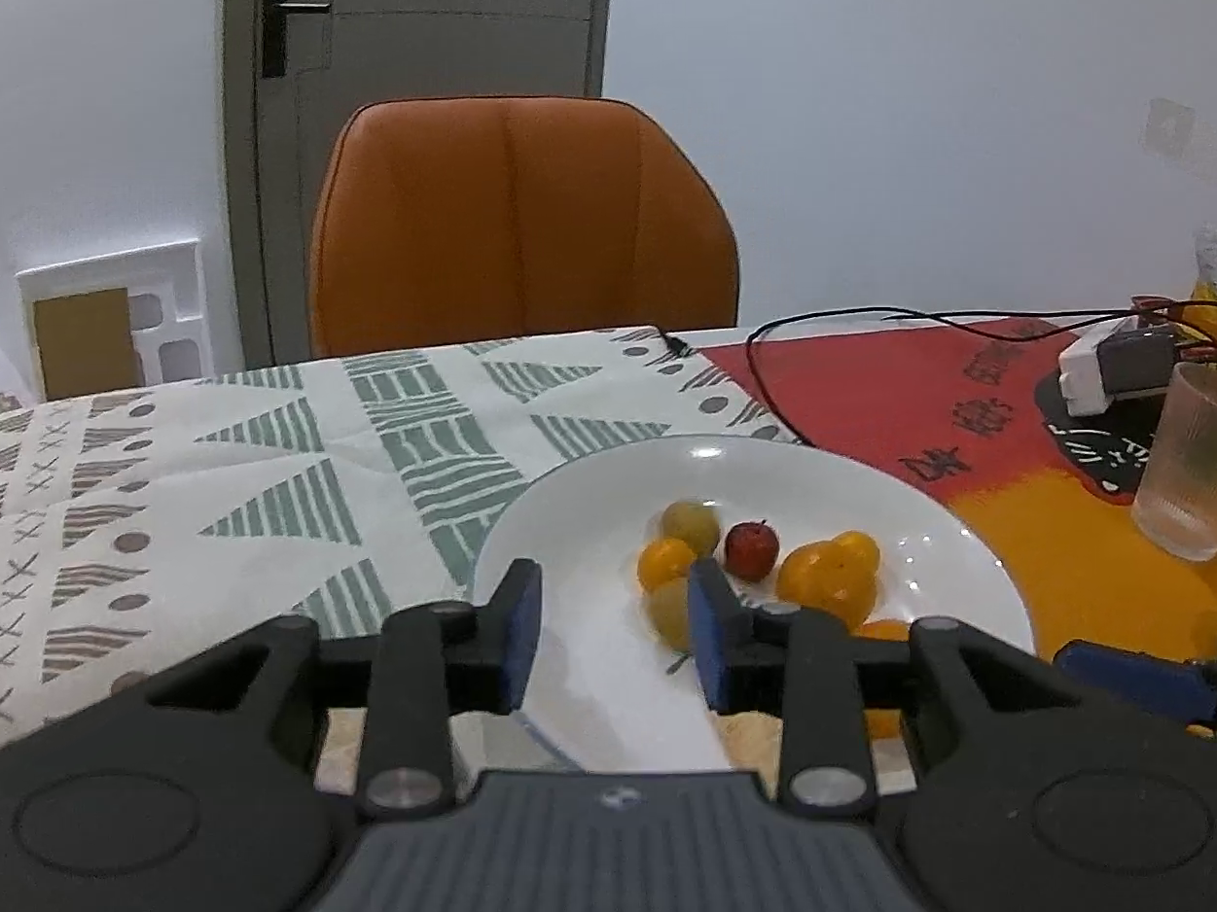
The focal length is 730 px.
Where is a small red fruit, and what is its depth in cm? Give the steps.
Pixel: (752, 543)
Edge pixels: (751, 522), (751, 582)
Size in the image = 582 − 522 = 60 px
Physical size ≈ 2.5 cm
Distance from the camera = focal length × physical size ÷ size in the image = 730 × 2.5 ÷ 60 = 30.4 cm
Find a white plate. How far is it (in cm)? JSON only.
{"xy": [606, 700], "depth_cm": 23.4}
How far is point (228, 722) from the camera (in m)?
0.063
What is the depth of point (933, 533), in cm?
28.8
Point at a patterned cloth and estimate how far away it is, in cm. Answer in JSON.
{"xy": [33, 560], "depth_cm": 25.1}
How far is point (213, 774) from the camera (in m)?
0.054
